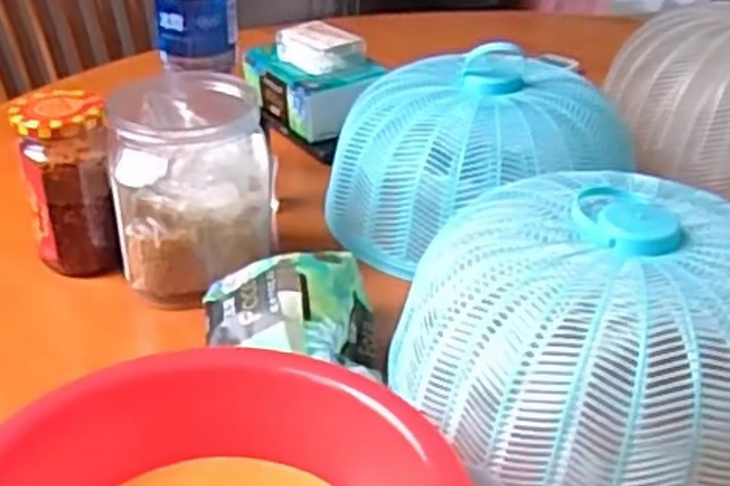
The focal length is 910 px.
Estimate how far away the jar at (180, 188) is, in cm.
65.0
